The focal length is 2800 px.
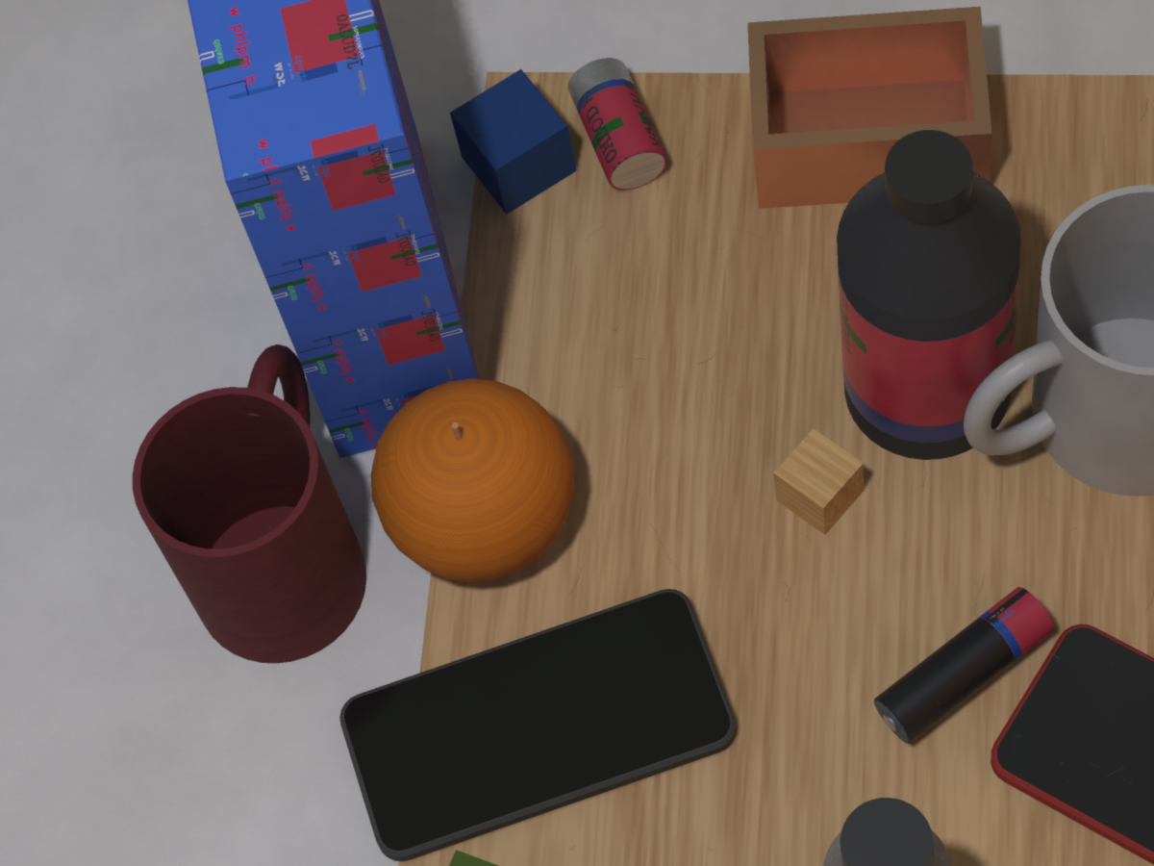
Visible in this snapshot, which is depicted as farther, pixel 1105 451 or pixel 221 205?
pixel 221 205

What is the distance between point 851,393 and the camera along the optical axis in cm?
108.1

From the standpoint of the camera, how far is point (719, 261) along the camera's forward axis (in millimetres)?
1140

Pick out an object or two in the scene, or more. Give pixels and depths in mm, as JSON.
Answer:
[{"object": "battery", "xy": [964, 665], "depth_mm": 1028}, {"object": "box", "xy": [335, 202], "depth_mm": 959}]

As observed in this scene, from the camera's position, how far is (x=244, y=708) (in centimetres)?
107.4

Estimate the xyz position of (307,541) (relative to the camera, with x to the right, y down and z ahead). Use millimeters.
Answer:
(-98, 39, 1014)

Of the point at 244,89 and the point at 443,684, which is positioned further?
the point at 443,684

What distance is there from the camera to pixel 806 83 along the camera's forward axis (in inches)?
45.87

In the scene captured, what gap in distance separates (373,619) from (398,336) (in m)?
0.116

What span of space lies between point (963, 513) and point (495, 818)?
0.215 m

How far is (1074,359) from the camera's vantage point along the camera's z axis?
1.003 metres

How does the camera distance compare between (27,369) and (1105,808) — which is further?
(27,369)

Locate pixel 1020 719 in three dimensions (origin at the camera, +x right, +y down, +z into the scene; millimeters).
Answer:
(163, 105, 1029)

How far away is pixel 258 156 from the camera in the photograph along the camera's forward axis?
0.935 m

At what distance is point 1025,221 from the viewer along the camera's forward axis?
1.133m

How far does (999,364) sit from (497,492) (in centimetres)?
19.3

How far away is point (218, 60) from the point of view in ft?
3.132

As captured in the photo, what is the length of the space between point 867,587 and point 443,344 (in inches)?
7.32
